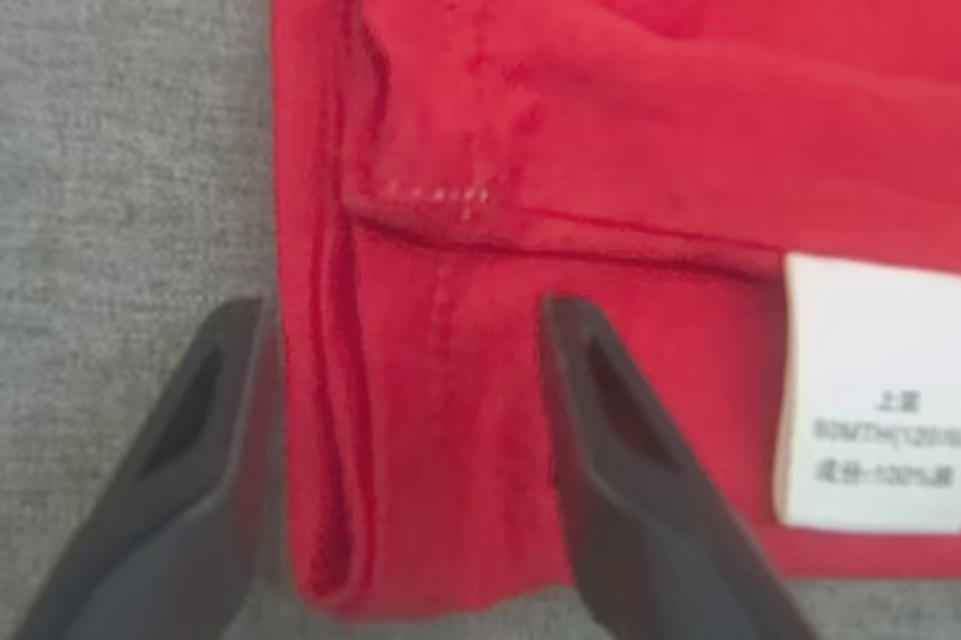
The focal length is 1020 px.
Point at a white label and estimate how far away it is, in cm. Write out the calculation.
Pixel: (889, 339)
Endpoints: (880, 531), (892, 267)
Apparent span = √((892 - 880)² + (531 - 267)²) = 264 px
True span ≈ 3.3 cm
Distance = focal length · true span / apparent span = 1020 · 3.3 / 264 = 12.8 cm
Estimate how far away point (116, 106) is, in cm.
12.6
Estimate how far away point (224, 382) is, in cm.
9.2
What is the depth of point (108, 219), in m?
0.122
